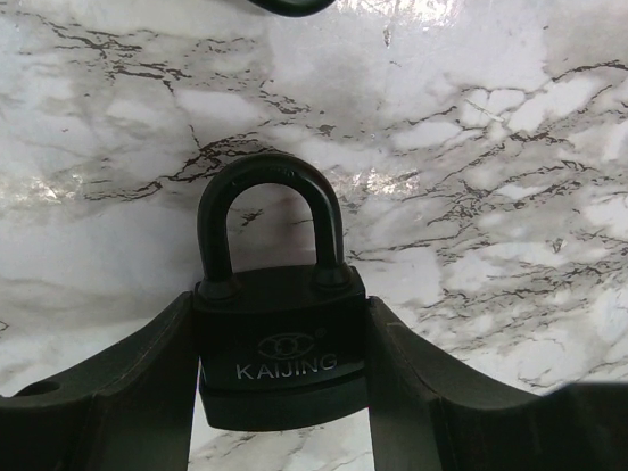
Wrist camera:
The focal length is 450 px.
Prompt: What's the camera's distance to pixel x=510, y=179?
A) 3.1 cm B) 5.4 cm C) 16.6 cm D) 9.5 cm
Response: C

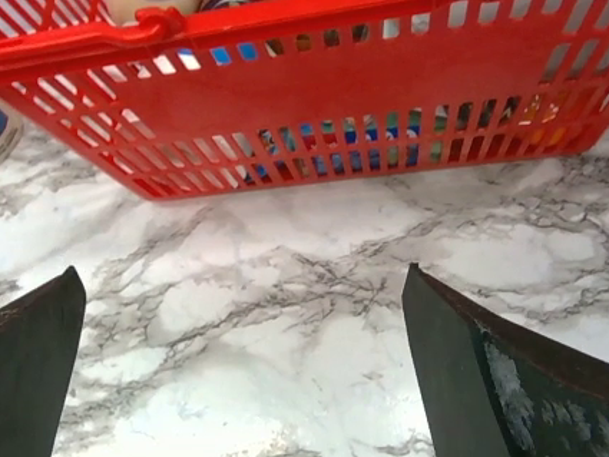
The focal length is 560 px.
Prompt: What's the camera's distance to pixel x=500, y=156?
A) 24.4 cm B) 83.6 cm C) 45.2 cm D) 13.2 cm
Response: C

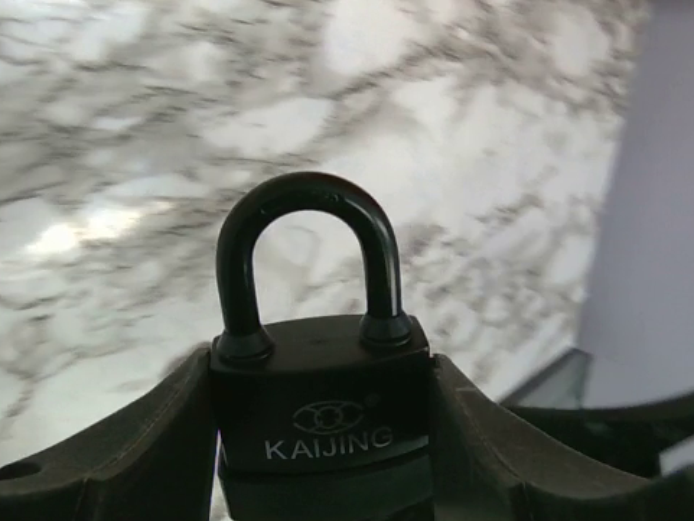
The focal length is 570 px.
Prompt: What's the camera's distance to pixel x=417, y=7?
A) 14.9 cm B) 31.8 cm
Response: B

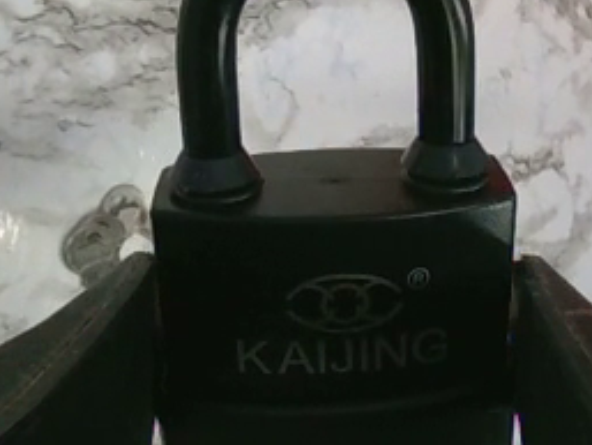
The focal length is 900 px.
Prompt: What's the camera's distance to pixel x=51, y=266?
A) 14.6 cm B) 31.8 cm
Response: B

